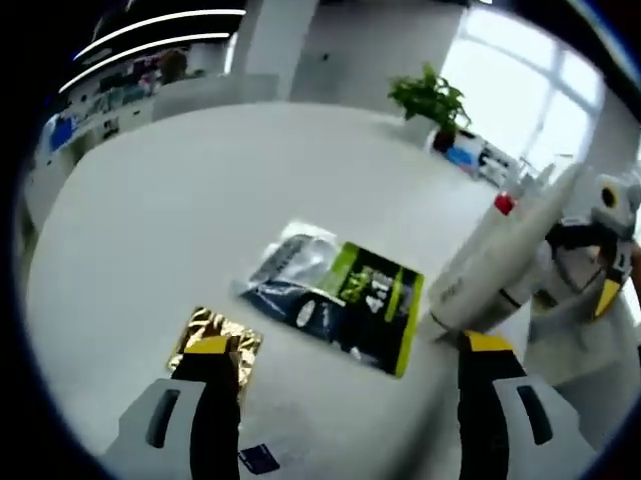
Input: Kindly provide the distance between the white table at (199, 200) and the small red cap at (505, 204). [cm]
Output: 32.9 centimetres
Input: Say whether the point at (277, 110) is located less than 95 centimetres from the camera that shot this. Yes or no?
Output: yes
Input: How far does the potted plant at (432, 98) lie from the point of view of this shot, in cm?
Output: 66.6 centimetres
Input: depth of the small red cap at (505, 204) relative to the tall white tube at (506, 258), how much more
[cm]
Output: 3.2 centimetres
